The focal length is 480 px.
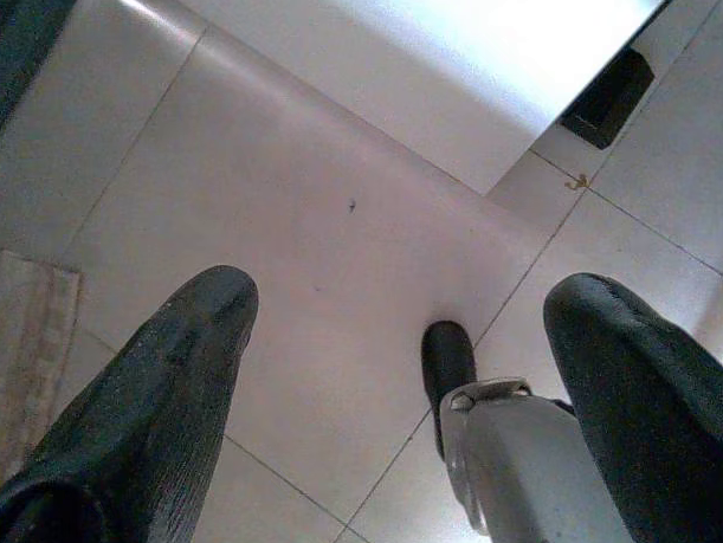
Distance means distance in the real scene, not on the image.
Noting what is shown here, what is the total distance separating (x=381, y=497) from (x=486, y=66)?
0.565 meters

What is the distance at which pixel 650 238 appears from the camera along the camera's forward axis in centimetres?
62.0

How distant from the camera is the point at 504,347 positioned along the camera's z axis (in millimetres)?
636

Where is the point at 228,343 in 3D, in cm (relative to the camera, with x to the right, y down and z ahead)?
(-2.4, 1.3, 8.7)

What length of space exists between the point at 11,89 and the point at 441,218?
2.256 feet

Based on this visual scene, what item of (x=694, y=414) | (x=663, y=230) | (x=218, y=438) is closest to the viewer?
(x=694, y=414)

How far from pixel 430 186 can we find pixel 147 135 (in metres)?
0.429

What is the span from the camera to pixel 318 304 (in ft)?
2.190

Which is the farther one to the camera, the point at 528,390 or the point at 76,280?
the point at 76,280

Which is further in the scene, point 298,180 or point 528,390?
point 298,180

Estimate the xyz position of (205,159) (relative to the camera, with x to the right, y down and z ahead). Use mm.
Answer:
(-227, -164, 700)

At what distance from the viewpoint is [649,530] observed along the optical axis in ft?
0.230

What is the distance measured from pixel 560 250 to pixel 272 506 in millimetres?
533

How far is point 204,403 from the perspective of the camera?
0.249ft

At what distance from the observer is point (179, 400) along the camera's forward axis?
66 millimetres

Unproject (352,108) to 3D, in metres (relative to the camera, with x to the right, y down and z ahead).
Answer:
(-0.012, -0.219, 0.640)

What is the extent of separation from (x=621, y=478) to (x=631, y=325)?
0.081 feet

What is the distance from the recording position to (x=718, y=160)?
61.1 centimetres

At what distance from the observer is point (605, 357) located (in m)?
0.080

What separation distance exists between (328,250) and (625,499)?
1.973 ft

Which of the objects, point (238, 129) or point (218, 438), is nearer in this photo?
point (218, 438)

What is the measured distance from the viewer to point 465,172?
22.84 inches

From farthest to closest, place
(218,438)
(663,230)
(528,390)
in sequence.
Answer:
(663,230) > (528,390) > (218,438)
